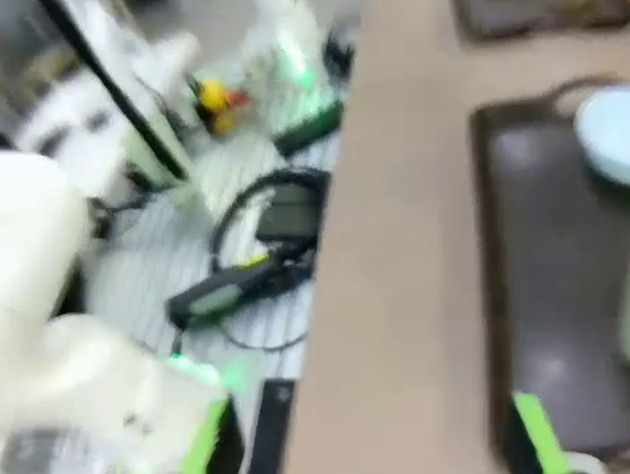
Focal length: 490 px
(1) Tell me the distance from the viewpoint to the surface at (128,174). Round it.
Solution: 39 inches
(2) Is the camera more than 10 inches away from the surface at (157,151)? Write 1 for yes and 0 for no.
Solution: 1
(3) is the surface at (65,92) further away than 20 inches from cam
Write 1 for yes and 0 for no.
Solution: 1
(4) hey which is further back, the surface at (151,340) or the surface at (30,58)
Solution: The surface at (30,58)
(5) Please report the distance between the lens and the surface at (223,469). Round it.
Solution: 4 inches
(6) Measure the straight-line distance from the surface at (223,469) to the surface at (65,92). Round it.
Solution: 65 inches
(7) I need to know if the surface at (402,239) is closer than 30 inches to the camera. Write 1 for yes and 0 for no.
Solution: 1
